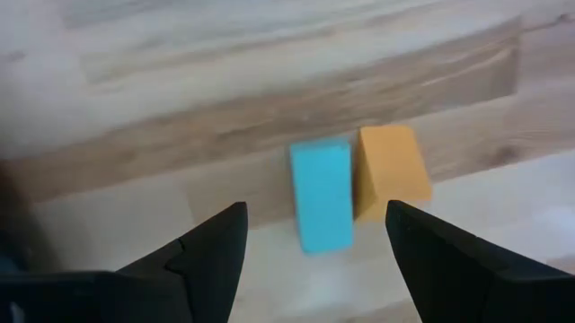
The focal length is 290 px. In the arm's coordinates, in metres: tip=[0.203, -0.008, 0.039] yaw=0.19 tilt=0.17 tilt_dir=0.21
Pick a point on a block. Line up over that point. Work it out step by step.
Block: at (320, 157)
Where the gripper would land: (298, 179)
Offset right in the image ≈ 0.010 m
Offset up in the image ≈ 0.011 m
Image right, in the arm's axes = (cos(yaw), sin(yaw)) = (cos(0.19), sin(0.19)) = (0.982, 0.189)
Image up, in the arm's axes = (-sin(yaw), cos(yaw)) = (-0.189, 0.982)
Move = offset right × image right + offset up × image up = 0.010 × (0.982, 0.189) + 0.011 × (-0.189, 0.982) = (0.008, 0.013) m
Goal = tip + move = (0.203, -0.008) + (0.008, 0.013) = (0.211, 0.005) m
Length of the move = √(0.008² + 0.013²) = 0.015 m
Lined up before the move (within 0.02 m)? 0.015 < 0.02, so yes
